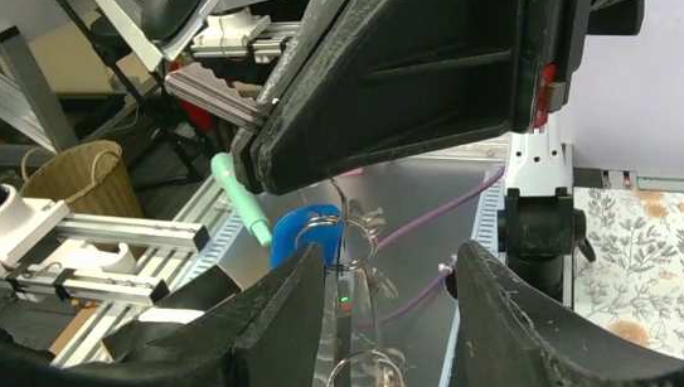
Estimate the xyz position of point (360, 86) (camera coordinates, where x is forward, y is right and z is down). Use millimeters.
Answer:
(139, 5, -27)

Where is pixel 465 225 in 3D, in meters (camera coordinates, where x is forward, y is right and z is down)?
(0.740, 0.172, 0.043)

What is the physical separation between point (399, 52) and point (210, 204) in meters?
0.777

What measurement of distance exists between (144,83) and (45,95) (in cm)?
59.5

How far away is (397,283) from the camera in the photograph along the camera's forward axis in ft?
2.229

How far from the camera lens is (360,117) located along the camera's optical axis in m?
0.144

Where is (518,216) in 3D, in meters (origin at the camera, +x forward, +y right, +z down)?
(0.530, 0.177, 0.023)

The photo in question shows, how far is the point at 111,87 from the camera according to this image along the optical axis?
2.937 metres

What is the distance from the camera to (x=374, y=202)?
32.37 inches

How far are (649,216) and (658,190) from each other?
0.060 metres

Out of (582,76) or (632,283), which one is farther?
(582,76)

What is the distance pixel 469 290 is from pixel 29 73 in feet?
7.840

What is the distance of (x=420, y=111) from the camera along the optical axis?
15.8 centimetres

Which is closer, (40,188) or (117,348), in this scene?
(117,348)

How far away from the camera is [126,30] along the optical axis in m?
0.655

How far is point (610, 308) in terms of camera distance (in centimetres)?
58.8

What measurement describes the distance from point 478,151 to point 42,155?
1.964 metres

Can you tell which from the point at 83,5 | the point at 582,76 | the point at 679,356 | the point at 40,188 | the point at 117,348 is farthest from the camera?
the point at 83,5

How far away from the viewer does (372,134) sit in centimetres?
14.9

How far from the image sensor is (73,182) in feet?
7.012

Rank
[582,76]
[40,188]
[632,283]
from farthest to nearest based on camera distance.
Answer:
[40,188], [582,76], [632,283]

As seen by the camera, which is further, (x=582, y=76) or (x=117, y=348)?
(x=582, y=76)

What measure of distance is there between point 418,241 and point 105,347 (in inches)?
16.12
